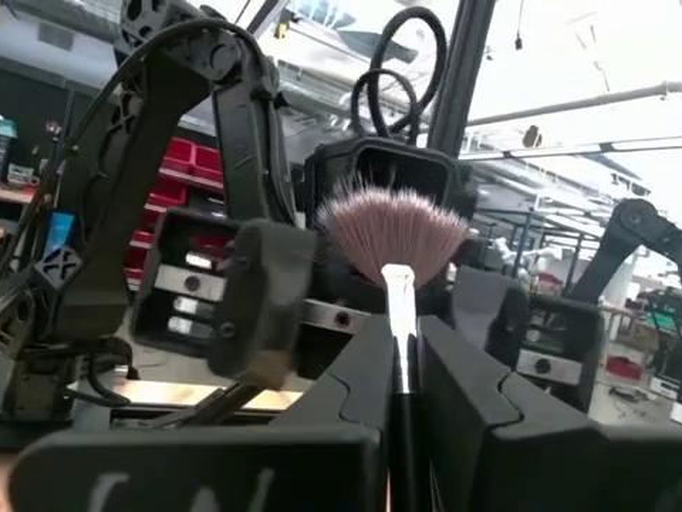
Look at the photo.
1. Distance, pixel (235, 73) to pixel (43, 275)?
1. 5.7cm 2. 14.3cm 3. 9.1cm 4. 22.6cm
4. 22.6cm
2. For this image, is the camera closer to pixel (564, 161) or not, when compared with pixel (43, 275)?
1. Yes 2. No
2. No
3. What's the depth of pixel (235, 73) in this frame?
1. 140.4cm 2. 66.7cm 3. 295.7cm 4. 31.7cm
4. 31.7cm
